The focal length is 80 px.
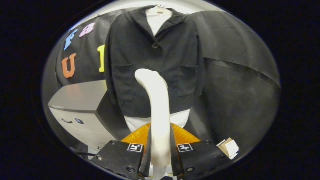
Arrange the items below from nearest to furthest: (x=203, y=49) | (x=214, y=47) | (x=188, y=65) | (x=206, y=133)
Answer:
1. (x=188, y=65)
2. (x=214, y=47)
3. (x=203, y=49)
4. (x=206, y=133)

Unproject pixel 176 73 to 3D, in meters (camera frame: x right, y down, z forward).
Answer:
(0.055, -0.078, 0.298)

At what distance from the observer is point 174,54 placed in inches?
10.59

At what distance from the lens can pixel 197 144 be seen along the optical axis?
60 mm

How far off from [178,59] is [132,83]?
198 mm

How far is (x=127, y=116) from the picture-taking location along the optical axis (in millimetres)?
304

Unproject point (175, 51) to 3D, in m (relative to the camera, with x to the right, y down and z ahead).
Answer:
(0.048, -0.173, 0.263)

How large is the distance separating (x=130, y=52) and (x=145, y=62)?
65mm

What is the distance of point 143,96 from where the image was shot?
0.29 metres

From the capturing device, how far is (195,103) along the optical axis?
79.3 centimetres

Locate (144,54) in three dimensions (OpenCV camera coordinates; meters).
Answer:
(-0.059, -0.141, 0.240)

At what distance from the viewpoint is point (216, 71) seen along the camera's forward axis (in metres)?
0.48

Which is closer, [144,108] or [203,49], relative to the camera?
[144,108]

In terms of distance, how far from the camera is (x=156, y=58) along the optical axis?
0.840 ft

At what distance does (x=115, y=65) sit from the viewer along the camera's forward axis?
220 millimetres

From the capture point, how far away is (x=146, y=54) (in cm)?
24.0

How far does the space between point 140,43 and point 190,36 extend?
216 mm

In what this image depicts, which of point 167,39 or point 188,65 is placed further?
point 188,65

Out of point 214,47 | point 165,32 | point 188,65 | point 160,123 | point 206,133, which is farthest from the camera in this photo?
point 206,133

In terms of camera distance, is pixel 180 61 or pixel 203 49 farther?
pixel 203 49

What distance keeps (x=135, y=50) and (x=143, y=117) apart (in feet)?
0.98

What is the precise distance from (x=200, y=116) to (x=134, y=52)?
2.824 feet

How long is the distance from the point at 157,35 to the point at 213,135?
3.369 ft
